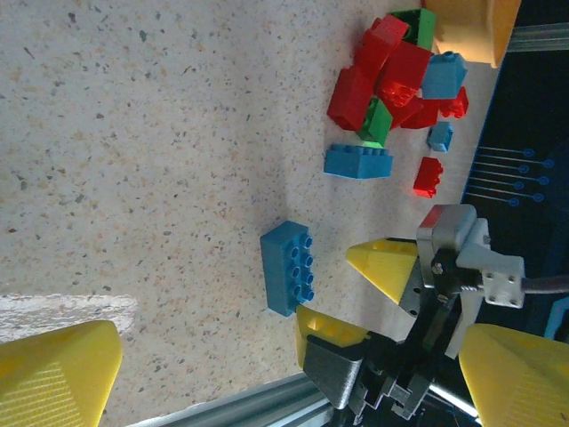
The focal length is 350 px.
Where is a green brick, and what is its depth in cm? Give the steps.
Pixel: (378, 120)
Edges: (369, 141), (384, 105)
Apparent span = √((384 − 369)² + (141 − 105)²) = 39 px
Real span ≈ 3.4 cm
Depth = focal length × real span / apparent span = 350 × 3.4 / 39 = 30.5 cm
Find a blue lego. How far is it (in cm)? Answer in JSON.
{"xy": [285, 246], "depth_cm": 23.4}
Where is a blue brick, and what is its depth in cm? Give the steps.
Pixel: (445, 75)
Edges: (437, 98), (452, 52)
Apparent span = √((452 − 437)² + (98 − 52)²) = 48 px
Real span ≈ 4.3 cm
Depth = focal length × real span / apparent span = 350 × 4.3 / 48 = 31.4 cm
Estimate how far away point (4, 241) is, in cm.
12.6
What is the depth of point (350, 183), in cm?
32.6
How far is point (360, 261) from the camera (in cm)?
30.4
